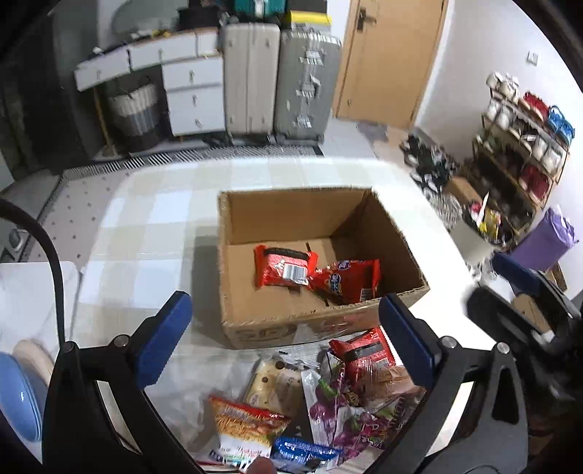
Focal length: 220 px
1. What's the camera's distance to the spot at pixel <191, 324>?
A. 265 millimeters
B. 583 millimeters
A.
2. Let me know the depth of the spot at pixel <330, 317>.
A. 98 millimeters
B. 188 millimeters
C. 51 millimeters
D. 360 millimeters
B.
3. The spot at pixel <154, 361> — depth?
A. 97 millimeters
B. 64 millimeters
B.
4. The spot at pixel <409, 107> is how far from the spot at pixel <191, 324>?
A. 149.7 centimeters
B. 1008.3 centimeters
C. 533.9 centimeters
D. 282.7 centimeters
D.
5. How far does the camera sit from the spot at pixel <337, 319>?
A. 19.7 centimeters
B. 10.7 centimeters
A.
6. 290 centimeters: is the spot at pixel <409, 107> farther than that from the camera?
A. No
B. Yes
A.
